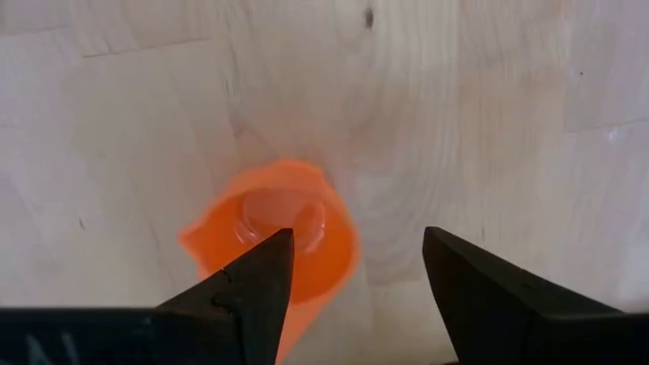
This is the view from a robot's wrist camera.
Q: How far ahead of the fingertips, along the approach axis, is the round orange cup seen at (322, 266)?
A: 2 cm
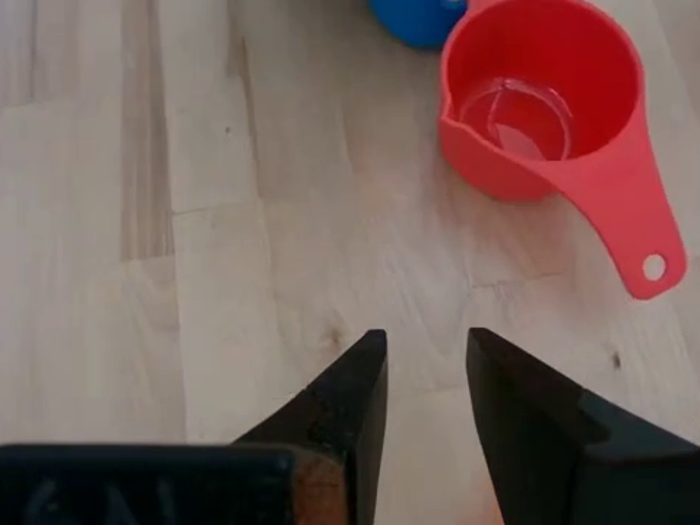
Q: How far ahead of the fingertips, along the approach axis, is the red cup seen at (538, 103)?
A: 16 cm
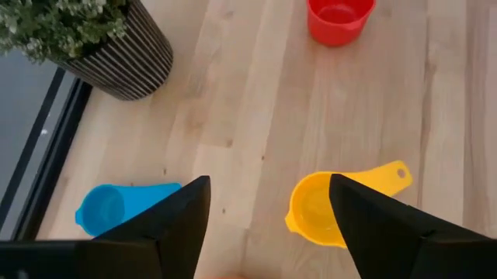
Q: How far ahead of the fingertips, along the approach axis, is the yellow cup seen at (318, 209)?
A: 14 cm
